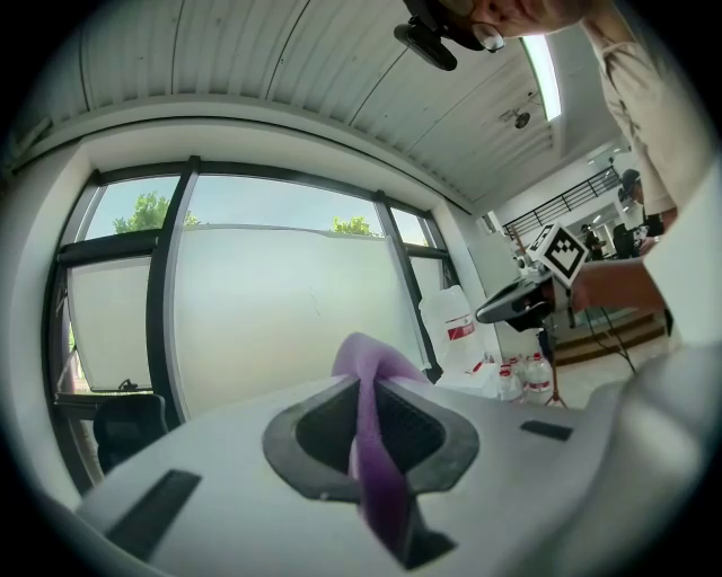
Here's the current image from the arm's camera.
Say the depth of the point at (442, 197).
about 2.09 m
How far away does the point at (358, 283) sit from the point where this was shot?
about 1.27 m
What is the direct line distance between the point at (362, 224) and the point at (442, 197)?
about 1.42 m
